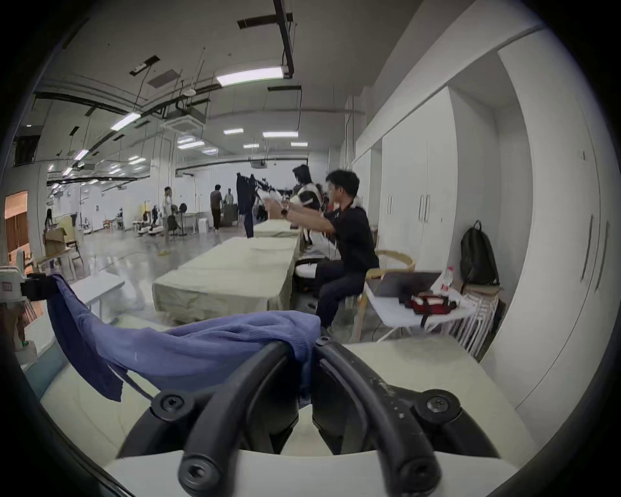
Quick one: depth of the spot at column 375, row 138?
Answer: about 2.89 m
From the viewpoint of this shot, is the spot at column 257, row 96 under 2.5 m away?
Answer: nope
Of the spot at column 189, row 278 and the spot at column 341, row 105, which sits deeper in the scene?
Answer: the spot at column 341, row 105
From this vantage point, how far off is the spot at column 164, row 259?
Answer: about 3.03 m
